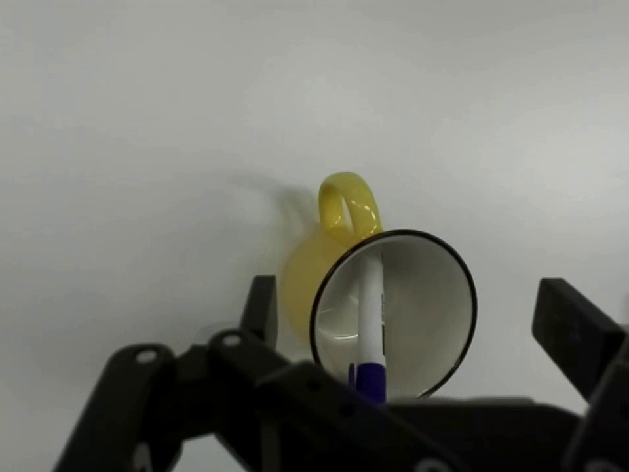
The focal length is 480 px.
the spot at (426, 31) distance from the marker at (371, 314) (inches):
7.7
estimated depth of the spot at (313, 124) (inches):
12.2
est. distance the spot at (160, 365) to the spot at (82, 215) (inches):
8.0
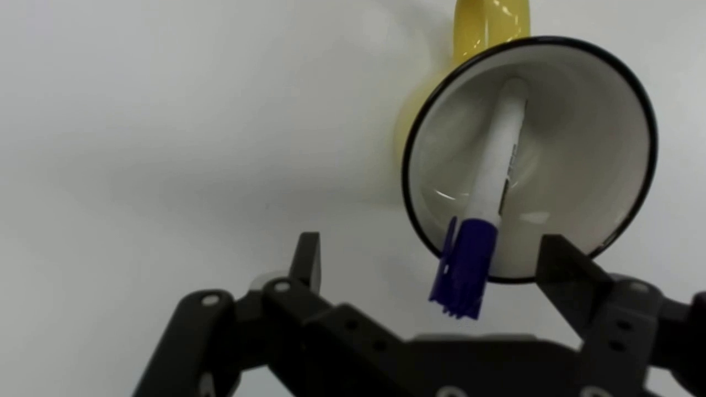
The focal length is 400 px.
the blue-capped marker at (492, 166) distance from the cap at (469, 259) (inches):
1.8
estimated depth of the blue-capped marker at (492, 166) (inches):
7.0
est. distance the spot at (472, 234) to the spot at (302, 106) (inches):
4.9
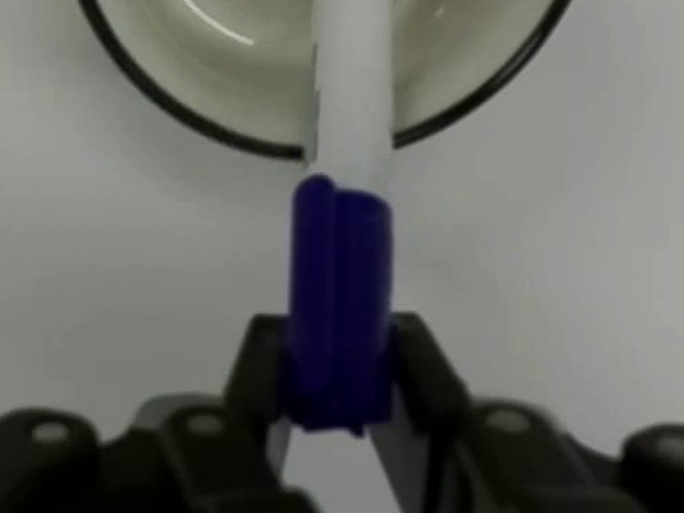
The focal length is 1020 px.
the marker at (347, 132) distance from the spot at (579, 131) (inches):
5.3
estimated depth of the marker at (347, 132) (inches):
6.9
est. distance the spot at (487, 411) to the spot at (421, 228) (inches):
6.4
